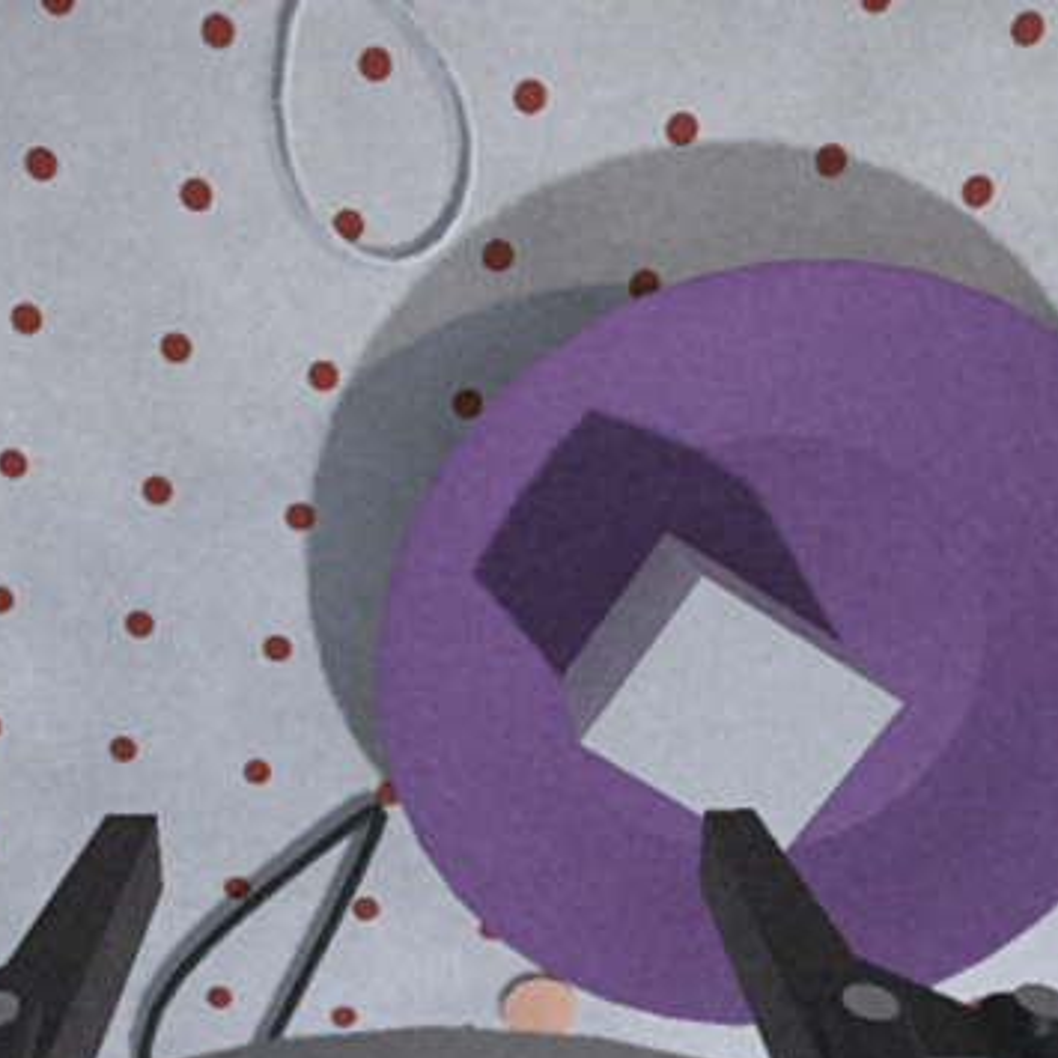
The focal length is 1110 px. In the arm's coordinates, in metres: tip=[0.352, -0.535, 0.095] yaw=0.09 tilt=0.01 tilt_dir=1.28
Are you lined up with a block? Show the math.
Block: at (722, 692)
Spot straight below the gripper: (425, 504)
Offset right in the image ≈ 0.079 m
Offset up in the image ≈ -0.046 m
Image right, in the arm's axes = (cos(yaw), sin(yaw)) = (cos(0.09), sin(0.09)) = (0.996, 0.090)
Image up, in the arm's axes = (-sin(yaw), cos(yaw)) = (-0.090, 0.996)
Move = offset right × image right + offset up × image up = 0.079 × (0.996, 0.090) + (-0.046) × (-0.090, 0.996) = (0.083, -0.039) m
Goal = tip + move = (0.352, -0.535) + (0.083, -0.039) = (0.435, -0.574) m
Length of the move = √(0.083² + (-0.039)²) = 0.092 m
Lined up (within 0.02 m)? 0.092 ≥ 0.02, so no
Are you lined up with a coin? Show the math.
Coin: at (537, 1005)
Spot straight below the gripper: (425, 504)
Offset right in the image ≈ 0.038 m
Offset up in the image ≈ -0.180 m
Image right, in the arm's axes = (cos(yaw), sin(yaw)) = (cos(0.09), sin(0.09)) = (0.996, 0.090)
Image up, in the arm's axes = (-sin(yaw), cos(yaw)) = (-0.090, 0.996)
Move = offset right × image right + offset up × image up = 0.038 × (0.996, 0.090) + (-0.180) × (-0.090, 0.996) = (0.054, -0.176) m
Goal = tip + move = (0.352, -0.535) + (0.054, -0.176) = (0.406, -0.711) m
Length of the move = √(0.054² + (-0.176)²) = 0.184 m
Lined up (within 0.02 m)? 0.184 ≥ 0.02, so no
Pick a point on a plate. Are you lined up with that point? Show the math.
Plate: at (856, 520)
Spot straight below the gripper: (425, 504)
Offset right in the image ≈ 0.129 m
Offset up in the image ≈ -0.011 m
Image right, in the arm's axes = (cos(yaw), sin(yaw)) = (cos(0.09), sin(0.09)) = (0.996, 0.090)
Image up, in the arm's axes = (-sin(yaw), cos(yaw)) = (-0.090, 0.996)
Move = offset right × image right + offset up × image up = 0.129 × (0.996, 0.090) + (-0.011) × (-0.090, 0.996) = (0.129, 0.001) m
Goal = tip + move = (0.352, -0.535) + (0.129, 0.001) = (0.481, -0.534) m
Length of the move = √(0.129² + 0.001²) = 0.129 m
Lined up (within 0.02 m)? 0.129 ≥ 0.02, so no
